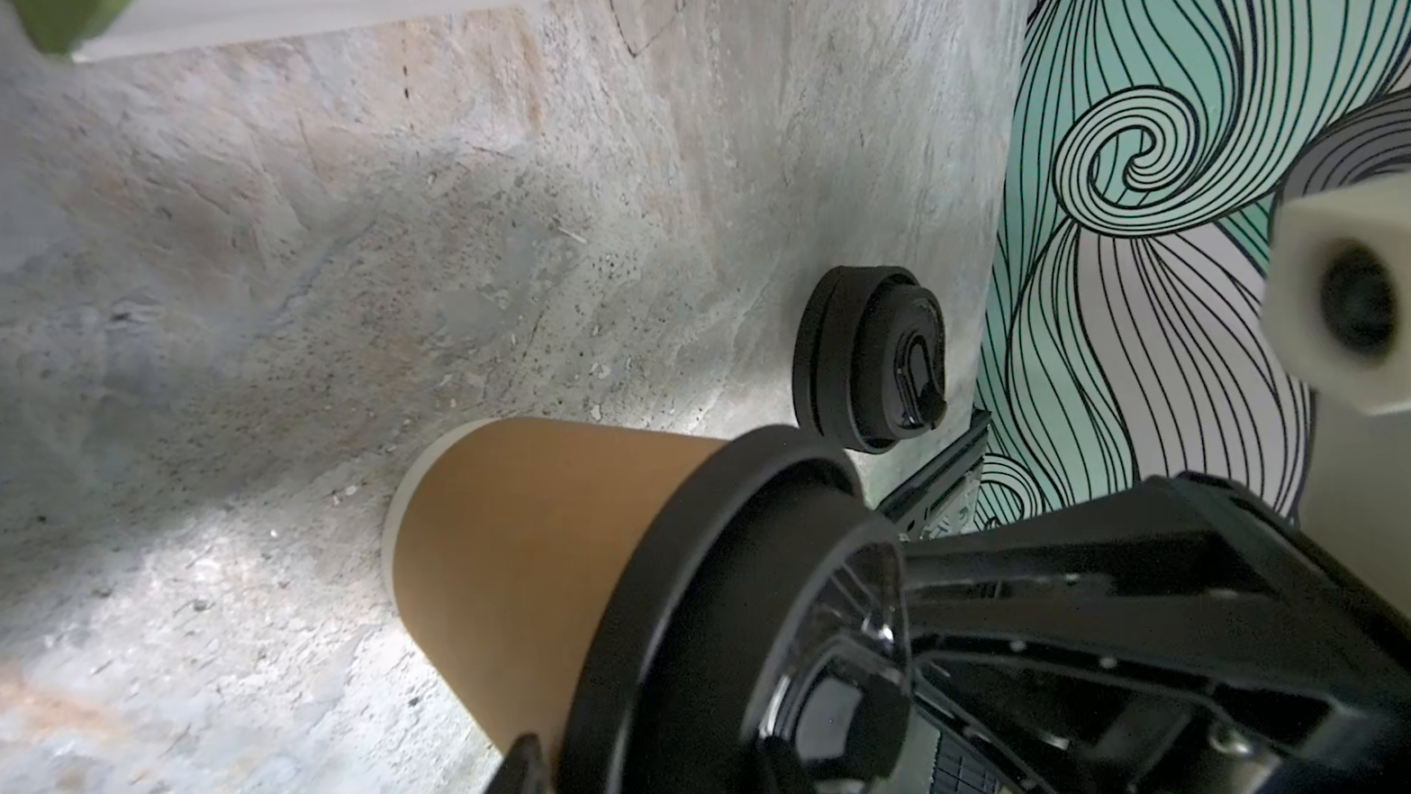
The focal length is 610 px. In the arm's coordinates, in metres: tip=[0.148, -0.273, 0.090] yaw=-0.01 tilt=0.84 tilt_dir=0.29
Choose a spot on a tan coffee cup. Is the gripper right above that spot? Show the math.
Tan coffee cup: pixel (526, 504)
Where the gripper would land: (630, 768)
Offset right in the image ≈ 0.010 m, ignoring height (the point only appears left of the landing spot because of the viewpoint)
Offset up in the image ≈ 0.028 m
Image right, in the arm's axes = (cos(yaw), sin(yaw)) = (cos(-0.01), sin(-0.01)) = (1.000, -0.010)
Image up, in the arm's axes = (-sin(yaw), cos(yaw)) = (0.010, 1.000)
Move = offset right × image right + offset up × image up = 0.010 × (1.000, -0.010) + 0.028 × (0.010, 1.000) = (0.010, 0.028) m
Target = tip + move = (0.148, -0.273) + (0.010, 0.028) = (0.158, -0.245) m
Length of the move = √(0.010² + 0.028²) = 0.030 m
Lined up (within 0.02 m)? 0.030 ≥ 0.02, so no
